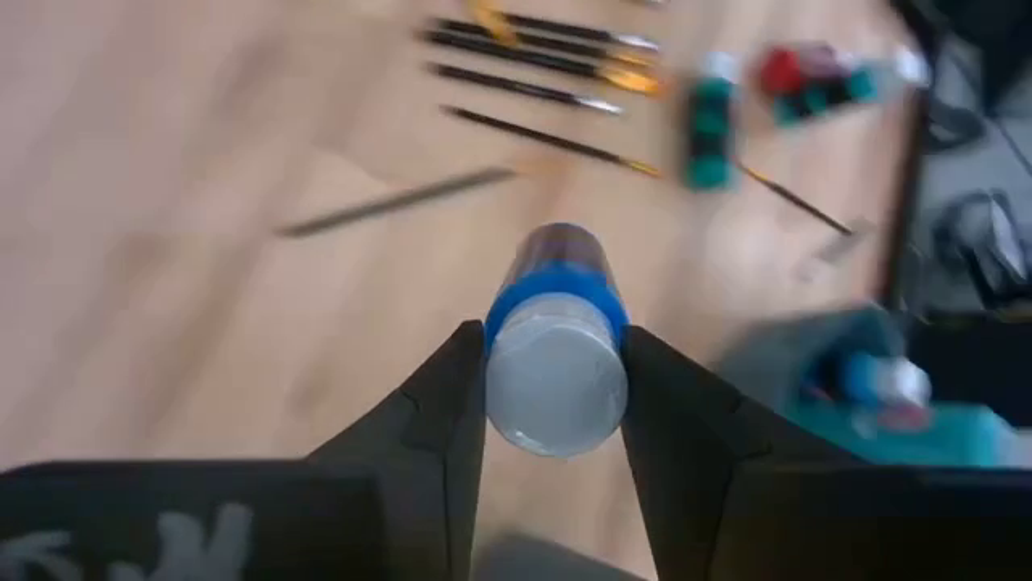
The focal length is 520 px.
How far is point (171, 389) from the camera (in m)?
0.225
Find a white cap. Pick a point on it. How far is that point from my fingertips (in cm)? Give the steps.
Where the fingertips would meet: at (562, 382), depth ~ 10.9 cm
White cap: at (557, 378), depth ~ 9.0 cm
Forward = object depth - fingertip depth = 9.0 - 10.9 = -1.9 cm
Right of the fingertips ~ -0.3 cm
Down from the fingertips ~ -0.4 cm
Straight-line distance = sqrt(forward**2 + right**2 + down**2) = sqrt((-1.9)**2 + (-0.3)**2 + (-0.4)**2) = 2.0 cm
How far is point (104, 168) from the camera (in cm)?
21.7
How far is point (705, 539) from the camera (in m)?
0.067
